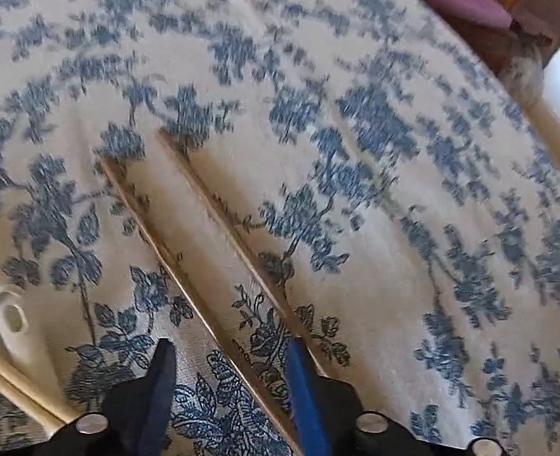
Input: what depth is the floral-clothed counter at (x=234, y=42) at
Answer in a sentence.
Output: The estimated depth of the floral-clothed counter at (x=234, y=42) from the camera is 237 mm.
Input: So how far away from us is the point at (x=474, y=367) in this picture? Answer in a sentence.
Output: From where the picture was taken, the point at (x=474, y=367) is about 164 mm away.
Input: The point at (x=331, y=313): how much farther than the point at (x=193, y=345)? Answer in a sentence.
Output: The front-to-back separation from the point at (x=193, y=345) back to the point at (x=331, y=313) is 21 mm.
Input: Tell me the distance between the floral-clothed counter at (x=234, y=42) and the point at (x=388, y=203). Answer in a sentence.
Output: The segment joining the floral-clothed counter at (x=234, y=42) and the point at (x=388, y=203) has a length of 143 mm.
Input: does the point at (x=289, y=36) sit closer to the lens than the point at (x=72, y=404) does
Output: no
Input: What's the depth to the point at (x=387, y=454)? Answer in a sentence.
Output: The z-distance from the camera to the point at (x=387, y=454) is 67 mm.
